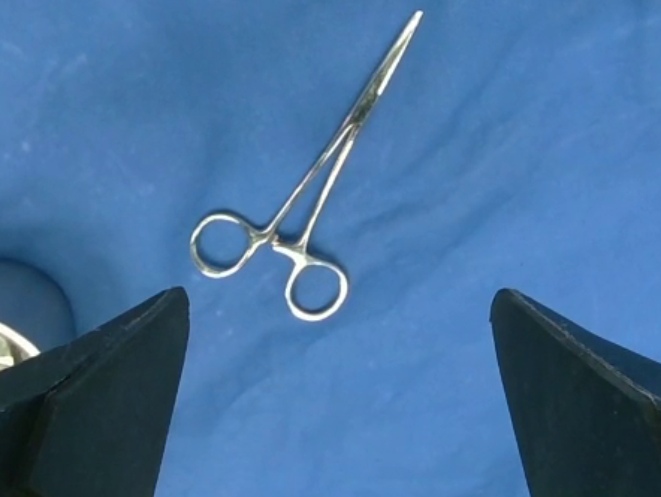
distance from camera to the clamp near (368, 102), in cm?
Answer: 21.1 centimeters
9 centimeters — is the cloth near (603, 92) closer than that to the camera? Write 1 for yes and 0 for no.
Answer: 0
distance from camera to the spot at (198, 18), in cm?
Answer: 19.4 centimeters
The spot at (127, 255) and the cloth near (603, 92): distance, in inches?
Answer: 7.6 inches
